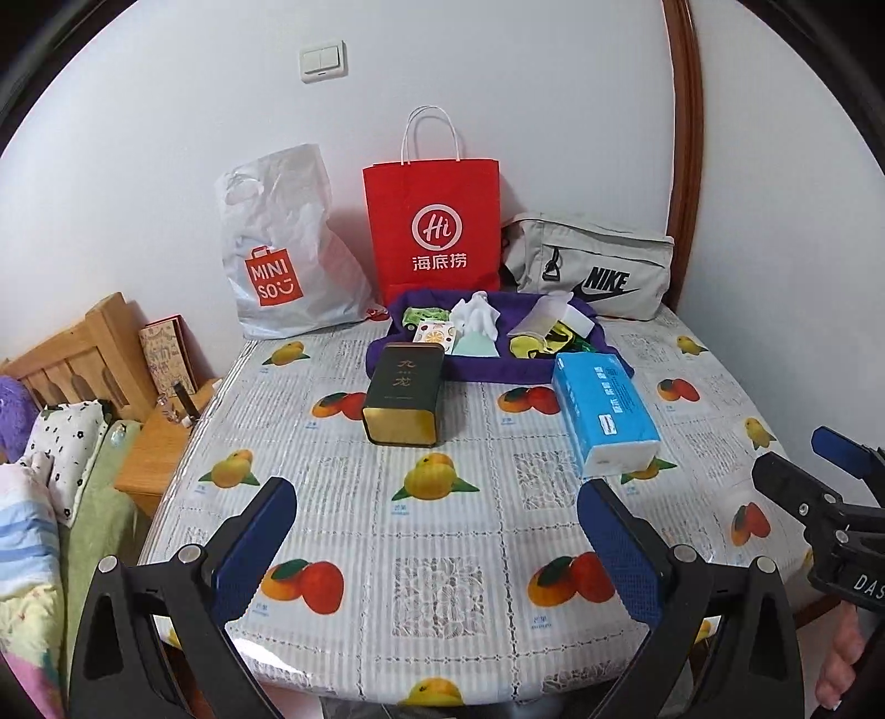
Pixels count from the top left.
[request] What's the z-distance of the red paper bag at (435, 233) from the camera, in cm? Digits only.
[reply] 54.6
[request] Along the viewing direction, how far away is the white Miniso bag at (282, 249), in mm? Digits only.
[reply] 451
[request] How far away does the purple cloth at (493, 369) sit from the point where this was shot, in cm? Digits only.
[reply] 45.1
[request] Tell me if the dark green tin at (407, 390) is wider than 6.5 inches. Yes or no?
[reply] No.
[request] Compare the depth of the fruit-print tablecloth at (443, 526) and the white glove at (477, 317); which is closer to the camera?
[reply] fruit-print tablecloth
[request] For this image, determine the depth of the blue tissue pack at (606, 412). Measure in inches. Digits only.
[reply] 13.0
